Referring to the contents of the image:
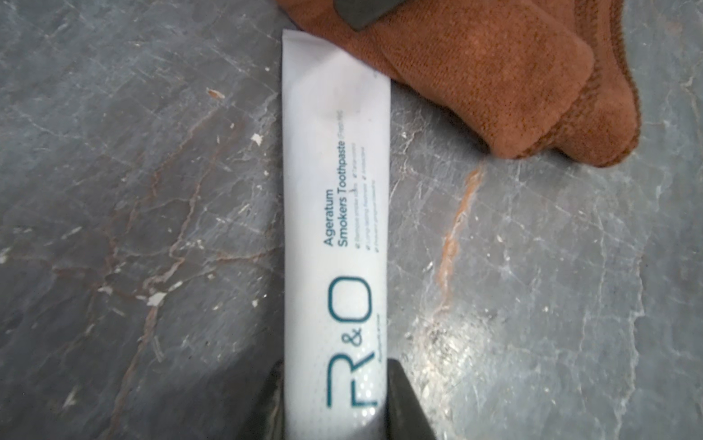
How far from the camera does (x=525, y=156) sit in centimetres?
12.7

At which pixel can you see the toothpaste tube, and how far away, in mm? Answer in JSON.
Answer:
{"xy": [335, 213], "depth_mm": 95}

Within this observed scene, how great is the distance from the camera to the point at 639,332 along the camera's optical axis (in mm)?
132

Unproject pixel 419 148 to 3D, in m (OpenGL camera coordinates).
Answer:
(0.029, 0.029, -0.133)

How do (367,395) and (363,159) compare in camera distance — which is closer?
(367,395)

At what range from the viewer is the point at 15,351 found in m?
0.083

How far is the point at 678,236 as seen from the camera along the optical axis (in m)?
0.152

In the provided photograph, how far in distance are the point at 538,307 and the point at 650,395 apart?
0.052 meters

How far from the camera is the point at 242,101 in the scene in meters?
0.120

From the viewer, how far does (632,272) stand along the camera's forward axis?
140 mm

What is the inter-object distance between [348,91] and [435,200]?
5.4 centimetres

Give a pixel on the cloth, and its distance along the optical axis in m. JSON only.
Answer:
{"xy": [485, 58], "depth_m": 0.113}

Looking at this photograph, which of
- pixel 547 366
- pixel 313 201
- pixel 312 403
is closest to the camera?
pixel 312 403

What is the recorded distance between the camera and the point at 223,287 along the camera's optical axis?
100 mm

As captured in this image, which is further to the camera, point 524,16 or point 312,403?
point 524,16

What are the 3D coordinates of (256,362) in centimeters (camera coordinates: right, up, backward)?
(-3.1, -4.3, -9.7)

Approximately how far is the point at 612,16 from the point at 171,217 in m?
0.217

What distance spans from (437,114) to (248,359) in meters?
0.121

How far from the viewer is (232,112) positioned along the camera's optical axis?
118 mm
